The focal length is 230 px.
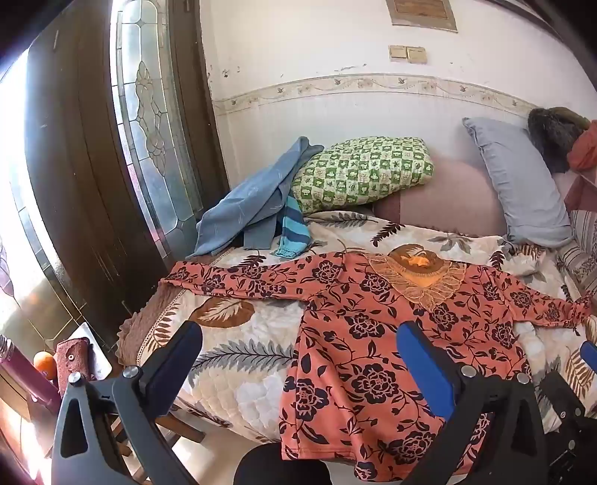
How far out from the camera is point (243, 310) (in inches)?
18.57

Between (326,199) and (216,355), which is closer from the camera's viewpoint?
(216,355)

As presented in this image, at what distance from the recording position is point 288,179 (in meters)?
0.73

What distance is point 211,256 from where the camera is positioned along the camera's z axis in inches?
26.81

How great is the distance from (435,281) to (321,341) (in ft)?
1.04

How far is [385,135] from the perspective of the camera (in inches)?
35.21

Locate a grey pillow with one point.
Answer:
[519,183]

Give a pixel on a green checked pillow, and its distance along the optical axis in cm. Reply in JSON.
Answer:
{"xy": [362, 172], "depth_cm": 69.6}

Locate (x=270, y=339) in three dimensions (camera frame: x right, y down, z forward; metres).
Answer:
(-0.051, 0.154, 0.404)

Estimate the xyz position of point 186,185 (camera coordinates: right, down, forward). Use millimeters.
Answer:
(-556, -356, 1011)

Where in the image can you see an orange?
[44, 361]

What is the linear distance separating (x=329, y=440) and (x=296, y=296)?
0.29 m

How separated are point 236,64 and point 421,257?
130.9 cm

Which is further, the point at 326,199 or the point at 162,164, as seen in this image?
the point at 162,164

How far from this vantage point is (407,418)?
24.6 centimetres

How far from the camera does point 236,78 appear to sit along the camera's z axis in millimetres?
953

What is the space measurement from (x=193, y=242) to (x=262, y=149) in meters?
0.64

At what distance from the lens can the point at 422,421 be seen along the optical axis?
0.24 m

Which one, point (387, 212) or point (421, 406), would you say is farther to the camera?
point (387, 212)

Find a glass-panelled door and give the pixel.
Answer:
(149, 131)

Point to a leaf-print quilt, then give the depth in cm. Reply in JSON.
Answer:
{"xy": [243, 336], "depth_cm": 41.8}

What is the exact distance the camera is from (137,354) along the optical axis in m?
0.40
